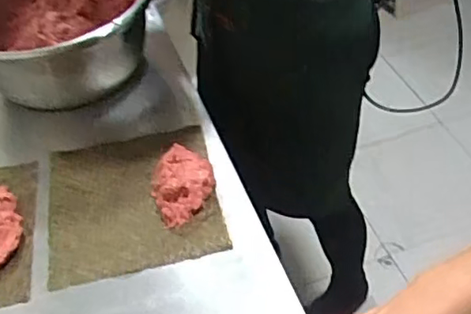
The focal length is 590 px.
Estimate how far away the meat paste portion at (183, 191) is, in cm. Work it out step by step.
Edge pixels: (177, 143), (177, 227)
Actual size ≈ 9.3 cm
Size in the image = 227 − 143 = 84 px
Distance from the camera = focal length × actual size / size in the image = 590 × 9.3 / 84 = 65.3 cm
